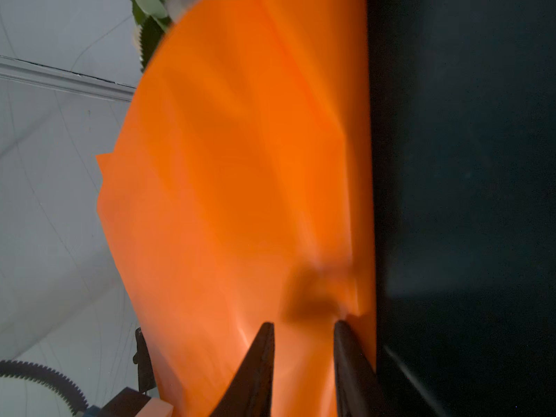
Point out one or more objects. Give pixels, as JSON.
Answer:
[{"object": "leaves", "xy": [150, 32]}, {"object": "paper", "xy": [247, 180]}]

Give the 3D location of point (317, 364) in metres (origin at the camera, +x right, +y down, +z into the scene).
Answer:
(0.019, 0.068, 0.109)

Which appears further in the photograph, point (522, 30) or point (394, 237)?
point (394, 237)

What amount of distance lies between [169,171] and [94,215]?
2.061ft

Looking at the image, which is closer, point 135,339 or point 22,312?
point 22,312

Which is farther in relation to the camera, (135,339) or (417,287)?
(135,339)

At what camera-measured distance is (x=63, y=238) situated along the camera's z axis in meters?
0.59

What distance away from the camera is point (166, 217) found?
0.471 ft

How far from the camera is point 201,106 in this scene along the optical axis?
3.94 inches

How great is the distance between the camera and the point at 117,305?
0.65 meters

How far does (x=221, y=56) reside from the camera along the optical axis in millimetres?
85

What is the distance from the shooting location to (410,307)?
0.07m

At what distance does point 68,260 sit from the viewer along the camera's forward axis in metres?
0.60

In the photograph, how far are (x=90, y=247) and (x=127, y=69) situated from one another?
0.40 m

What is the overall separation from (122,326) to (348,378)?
0.76 metres

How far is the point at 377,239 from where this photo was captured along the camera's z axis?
0.09m

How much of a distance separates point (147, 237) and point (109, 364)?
0.68 meters

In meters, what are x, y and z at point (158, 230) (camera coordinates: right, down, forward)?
(-0.073, 0.013, 0.153)
